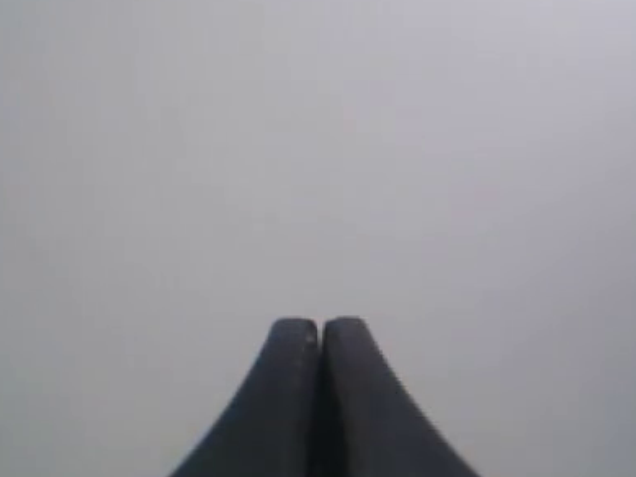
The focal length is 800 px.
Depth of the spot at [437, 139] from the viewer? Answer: The spot at [437, 139] sits 587 millimetres from the camera.
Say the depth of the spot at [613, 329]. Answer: The spot at [613, 329] sits 640 millimetres from the camera.
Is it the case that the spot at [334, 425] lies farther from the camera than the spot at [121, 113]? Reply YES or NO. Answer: NO.
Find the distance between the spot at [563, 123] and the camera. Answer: Seen from the camera, the spot at [563, 123] lies at a depth of 589 millimetres.
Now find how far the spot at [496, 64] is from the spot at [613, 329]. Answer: A straight line from the spot at [613, 329] to the spot at [496, 64] would be 229 millimetres long.
